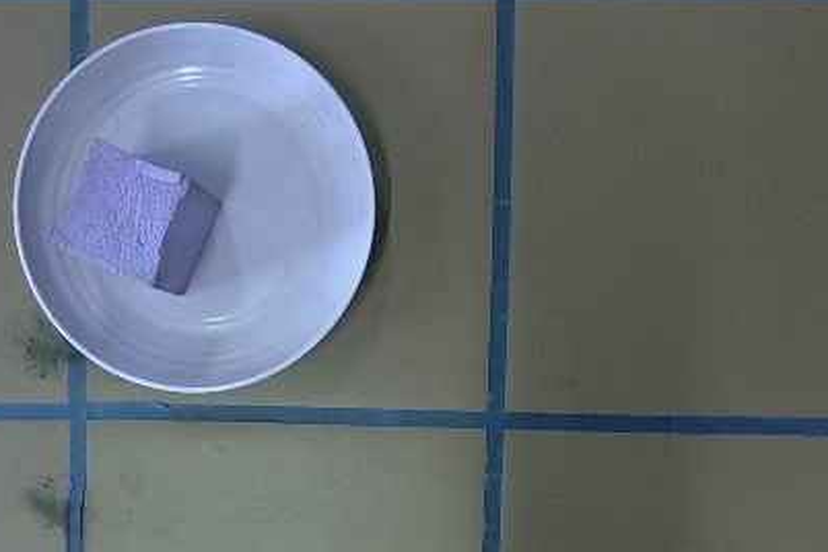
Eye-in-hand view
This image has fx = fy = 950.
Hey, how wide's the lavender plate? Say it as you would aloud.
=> Twenty centimetres
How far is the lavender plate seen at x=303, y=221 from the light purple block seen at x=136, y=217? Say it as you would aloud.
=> Ten centimetres
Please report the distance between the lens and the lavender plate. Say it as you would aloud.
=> Fifty-three centimetres
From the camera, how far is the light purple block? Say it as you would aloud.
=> Forty-eight centimetres
